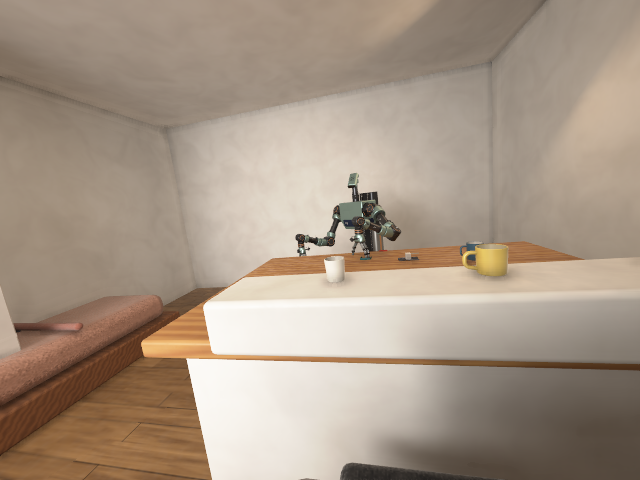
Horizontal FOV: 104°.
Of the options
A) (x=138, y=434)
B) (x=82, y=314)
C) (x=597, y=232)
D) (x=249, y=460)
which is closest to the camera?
(x=249, y=460)

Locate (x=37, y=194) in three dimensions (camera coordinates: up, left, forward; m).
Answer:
(0.442, 2.742, 2.443)

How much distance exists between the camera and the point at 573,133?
1.93 metres

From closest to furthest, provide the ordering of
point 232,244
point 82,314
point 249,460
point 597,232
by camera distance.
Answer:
point 249,460
point 597,232
point 82,314
point 232,244

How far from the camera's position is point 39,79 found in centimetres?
237.6

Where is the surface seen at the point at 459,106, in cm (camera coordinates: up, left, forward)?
(169.6, -177.2, 319.7)

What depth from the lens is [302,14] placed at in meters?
1.94

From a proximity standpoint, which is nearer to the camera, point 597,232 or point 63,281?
point 597,232

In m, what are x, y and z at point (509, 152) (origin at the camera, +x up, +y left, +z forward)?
(0.983, -2.129, 2.827)

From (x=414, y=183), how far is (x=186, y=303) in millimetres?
3724

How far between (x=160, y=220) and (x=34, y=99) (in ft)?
5.82

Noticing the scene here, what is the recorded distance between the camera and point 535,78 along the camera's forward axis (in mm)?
2303

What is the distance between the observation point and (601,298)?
20.62 inches

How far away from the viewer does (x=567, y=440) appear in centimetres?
74.2

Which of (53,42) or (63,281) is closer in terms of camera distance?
(53,42)

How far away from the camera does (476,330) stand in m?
0.58

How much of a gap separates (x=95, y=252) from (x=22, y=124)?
4.466 feet

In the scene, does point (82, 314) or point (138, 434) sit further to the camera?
point (82, 314)

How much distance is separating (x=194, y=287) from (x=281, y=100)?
3.36 m

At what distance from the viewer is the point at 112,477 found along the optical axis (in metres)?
1.29

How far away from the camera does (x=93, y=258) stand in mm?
2880

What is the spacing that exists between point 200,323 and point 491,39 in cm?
363.0

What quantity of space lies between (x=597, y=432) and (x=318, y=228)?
330.6cm
